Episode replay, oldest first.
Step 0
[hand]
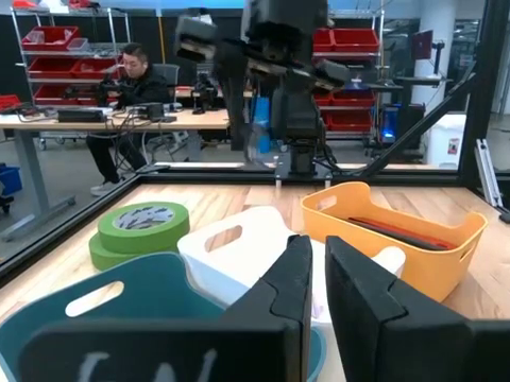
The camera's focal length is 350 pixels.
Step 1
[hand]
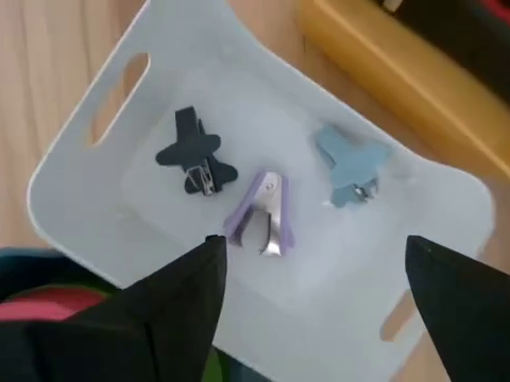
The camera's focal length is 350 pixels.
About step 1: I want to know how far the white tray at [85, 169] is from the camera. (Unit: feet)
0.6ft.
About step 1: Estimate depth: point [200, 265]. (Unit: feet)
0.3ft.
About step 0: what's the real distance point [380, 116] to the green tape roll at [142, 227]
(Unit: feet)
12.8ft.
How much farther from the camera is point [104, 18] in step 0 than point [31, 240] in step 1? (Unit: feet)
14.3ft.
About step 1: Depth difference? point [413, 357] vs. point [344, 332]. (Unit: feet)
0.1ft.
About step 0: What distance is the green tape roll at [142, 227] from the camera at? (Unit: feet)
1.5ft.
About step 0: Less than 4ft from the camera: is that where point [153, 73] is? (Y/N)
N.
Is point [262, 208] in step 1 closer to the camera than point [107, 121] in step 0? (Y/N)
Y.
